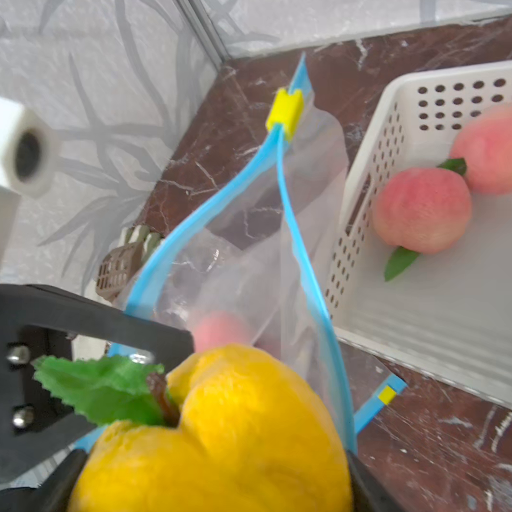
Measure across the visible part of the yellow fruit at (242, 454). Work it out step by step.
Actual span ≈ 5.9 cm
Edges: (90, 454), (345, 454)
Apparent span = 345 − 90 = 255 px
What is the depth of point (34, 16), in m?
0.484
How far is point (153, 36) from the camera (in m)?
0.609
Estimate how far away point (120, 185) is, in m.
0.652
